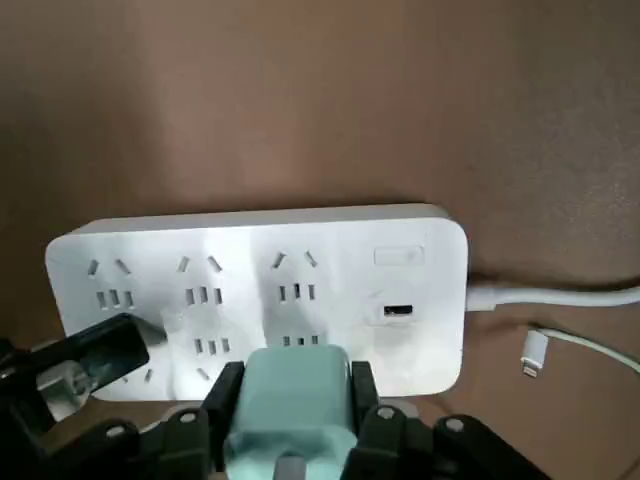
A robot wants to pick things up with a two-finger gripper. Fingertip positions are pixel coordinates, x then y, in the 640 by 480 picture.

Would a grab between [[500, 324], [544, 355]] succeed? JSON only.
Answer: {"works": true}

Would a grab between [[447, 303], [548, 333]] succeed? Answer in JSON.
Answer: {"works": false, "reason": "blocked"}

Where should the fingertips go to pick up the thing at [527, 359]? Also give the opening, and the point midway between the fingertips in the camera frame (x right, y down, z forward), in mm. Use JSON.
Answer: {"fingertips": [[481, 312], [560, 368]], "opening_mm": 56, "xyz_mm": [103, 51, 198]}

